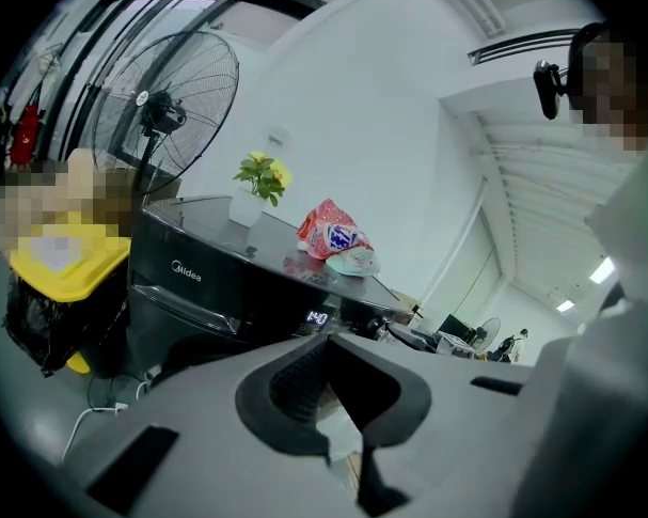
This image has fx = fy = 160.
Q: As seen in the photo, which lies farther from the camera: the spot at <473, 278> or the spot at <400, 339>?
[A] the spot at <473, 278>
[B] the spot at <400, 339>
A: [A] the spot at <473, 278>
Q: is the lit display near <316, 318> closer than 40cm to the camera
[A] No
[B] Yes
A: [B] Yes
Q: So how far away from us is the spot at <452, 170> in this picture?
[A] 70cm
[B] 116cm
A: [B] 116cm
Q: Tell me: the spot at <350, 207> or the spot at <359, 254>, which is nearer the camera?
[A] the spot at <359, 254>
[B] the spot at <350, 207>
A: [A] the spot at <359, 254>
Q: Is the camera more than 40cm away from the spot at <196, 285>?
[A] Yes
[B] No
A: [B] No
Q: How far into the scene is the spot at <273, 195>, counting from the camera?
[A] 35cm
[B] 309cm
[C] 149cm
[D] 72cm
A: [A] 35cm
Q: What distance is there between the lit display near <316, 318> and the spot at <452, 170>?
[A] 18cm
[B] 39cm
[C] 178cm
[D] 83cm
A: [C] 178cm
